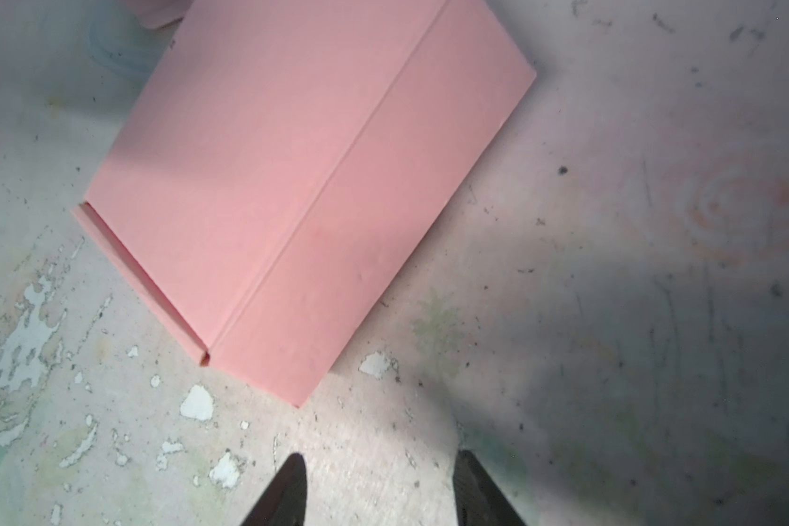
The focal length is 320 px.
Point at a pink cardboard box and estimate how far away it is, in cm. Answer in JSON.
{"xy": [322, 109], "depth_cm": 10.7}
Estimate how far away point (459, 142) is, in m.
0.117
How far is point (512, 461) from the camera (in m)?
0.122
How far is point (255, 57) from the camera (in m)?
0.119
